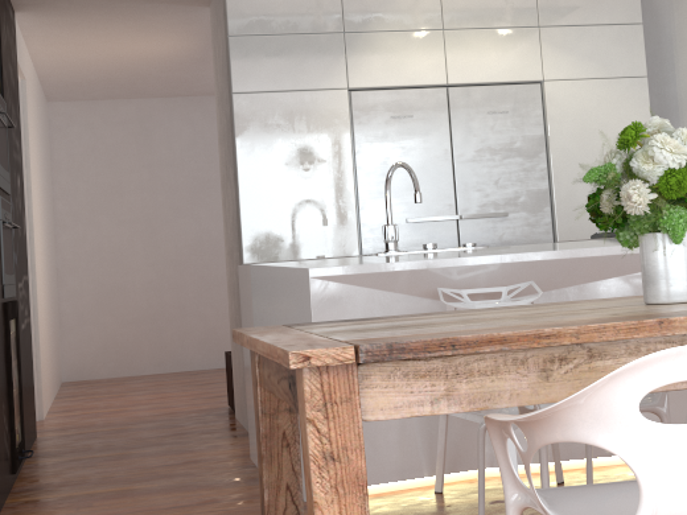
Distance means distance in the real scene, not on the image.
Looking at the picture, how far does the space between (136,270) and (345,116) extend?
4.78m

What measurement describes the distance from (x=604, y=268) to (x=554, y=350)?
2.41 meters

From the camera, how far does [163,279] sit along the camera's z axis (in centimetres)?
1069

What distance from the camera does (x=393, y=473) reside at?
4.44 metres

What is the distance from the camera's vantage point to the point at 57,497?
4945mm

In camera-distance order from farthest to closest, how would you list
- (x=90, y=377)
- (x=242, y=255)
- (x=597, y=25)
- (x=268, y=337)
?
(x=90, y=377)
(x=597, y=25)
(x=242, y=255)
(x=268, y=337)

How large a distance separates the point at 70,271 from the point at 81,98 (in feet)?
5.08

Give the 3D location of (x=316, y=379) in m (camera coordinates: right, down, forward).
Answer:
(-0.05, 0.22, 2.17)

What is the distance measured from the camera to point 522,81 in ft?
21.4

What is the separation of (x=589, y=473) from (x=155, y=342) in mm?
7255

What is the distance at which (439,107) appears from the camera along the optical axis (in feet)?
21.2

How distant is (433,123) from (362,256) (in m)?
1.80

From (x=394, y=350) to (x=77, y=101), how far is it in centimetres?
891

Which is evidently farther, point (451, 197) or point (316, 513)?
point (451, 197)

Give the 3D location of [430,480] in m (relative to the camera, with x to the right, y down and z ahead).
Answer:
(0.34, 0.86, 4.60)

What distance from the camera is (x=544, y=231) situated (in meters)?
6.55

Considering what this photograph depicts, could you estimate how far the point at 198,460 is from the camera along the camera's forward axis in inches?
222

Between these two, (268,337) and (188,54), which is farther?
(188,54)

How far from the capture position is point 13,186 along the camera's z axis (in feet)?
20.3

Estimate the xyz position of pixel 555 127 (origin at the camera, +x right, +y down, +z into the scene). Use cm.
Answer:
(120, -73, 656)

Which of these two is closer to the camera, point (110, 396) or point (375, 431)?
point (375, 431)

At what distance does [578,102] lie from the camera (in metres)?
6.59

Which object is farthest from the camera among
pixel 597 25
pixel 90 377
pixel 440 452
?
pixel 90 377
